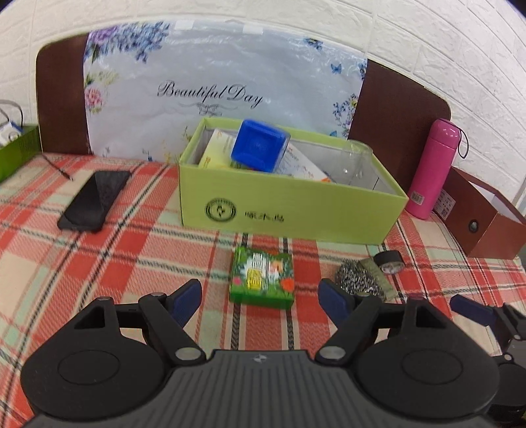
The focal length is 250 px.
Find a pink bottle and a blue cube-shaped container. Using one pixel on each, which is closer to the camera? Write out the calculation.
Pink bottle: at (442, 142), depth ~ 32.4 cm
Blue cube-shaped container: at (260, 146), depth ~ 27.3 cm
Depths: 27.3 < 32.4
Closer to the camera: blue cube-shaped container
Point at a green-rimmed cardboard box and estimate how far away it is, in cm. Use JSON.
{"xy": [227, 200], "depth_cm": 26.2}
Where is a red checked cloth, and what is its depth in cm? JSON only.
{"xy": [53, 271], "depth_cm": 19.5}
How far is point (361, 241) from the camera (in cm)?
31.7
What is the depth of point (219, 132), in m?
0.333
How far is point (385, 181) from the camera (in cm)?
31.7
